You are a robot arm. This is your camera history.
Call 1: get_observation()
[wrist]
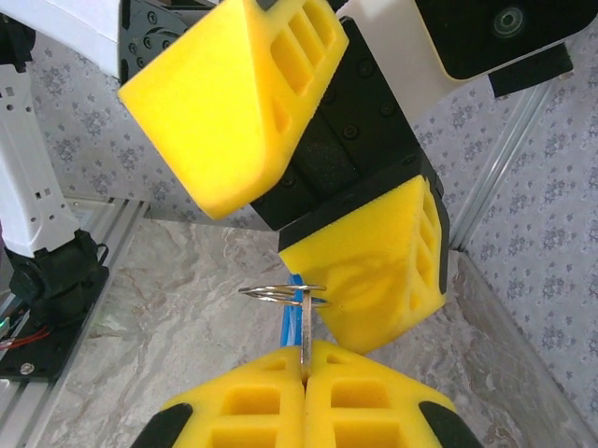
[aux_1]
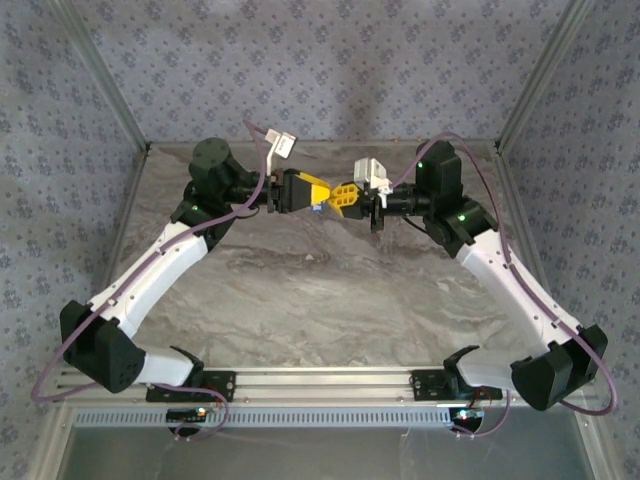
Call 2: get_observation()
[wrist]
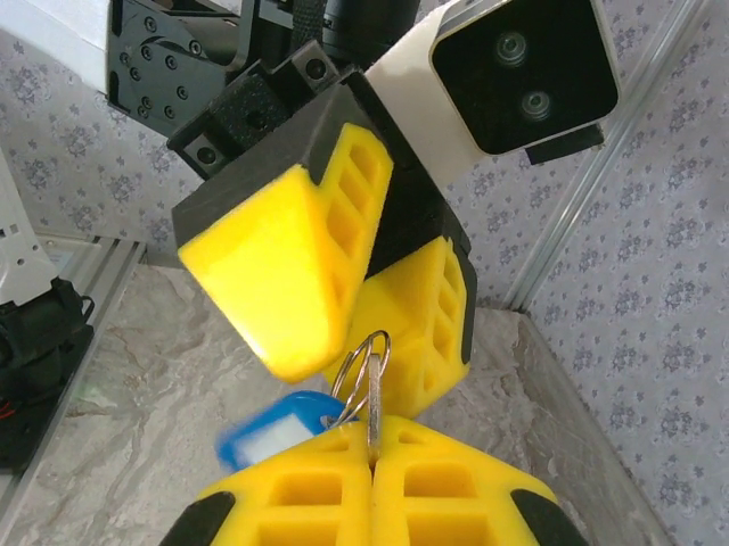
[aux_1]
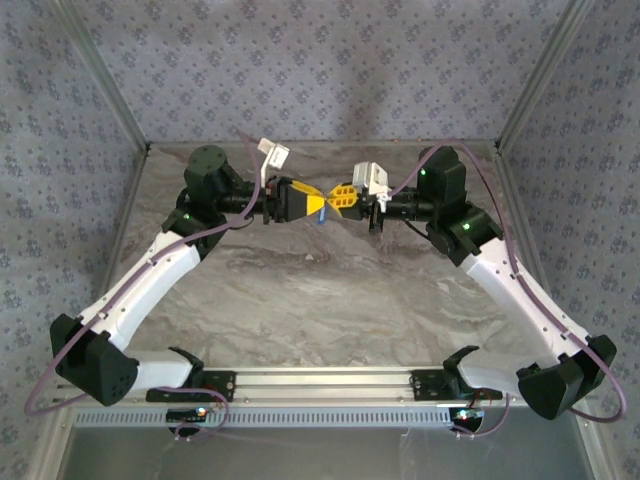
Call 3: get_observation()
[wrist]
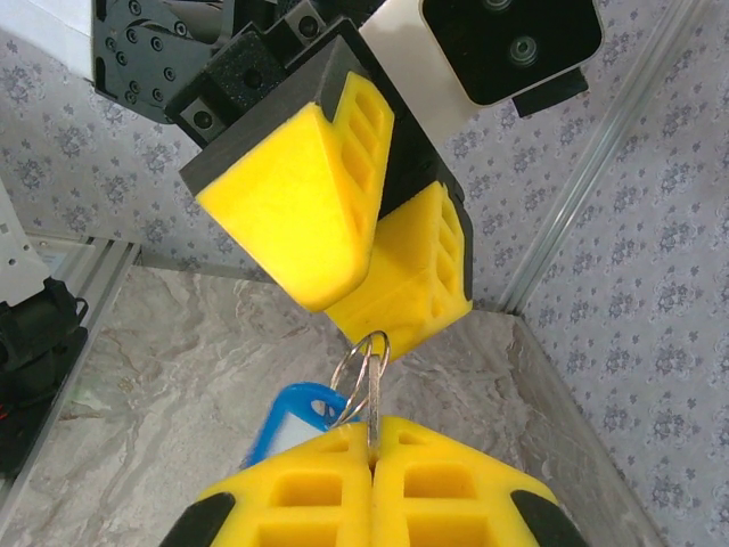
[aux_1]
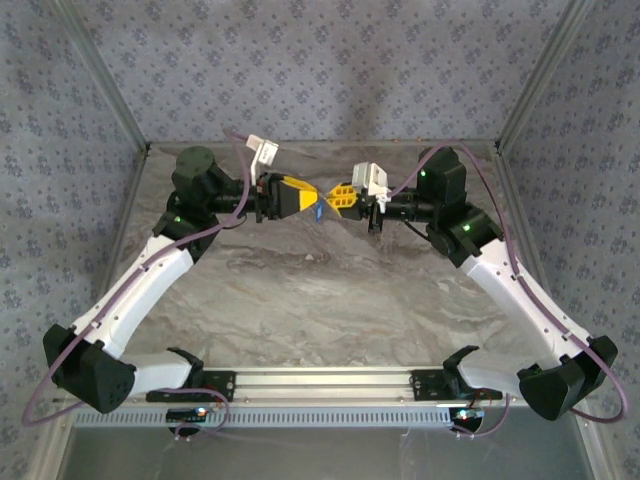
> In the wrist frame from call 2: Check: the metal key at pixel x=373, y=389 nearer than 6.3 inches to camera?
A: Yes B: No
A
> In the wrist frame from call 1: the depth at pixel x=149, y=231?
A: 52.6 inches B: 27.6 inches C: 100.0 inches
B
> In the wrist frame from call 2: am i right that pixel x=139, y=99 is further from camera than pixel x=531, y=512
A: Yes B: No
A
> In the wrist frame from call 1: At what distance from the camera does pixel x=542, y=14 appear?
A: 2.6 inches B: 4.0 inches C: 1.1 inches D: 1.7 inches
B
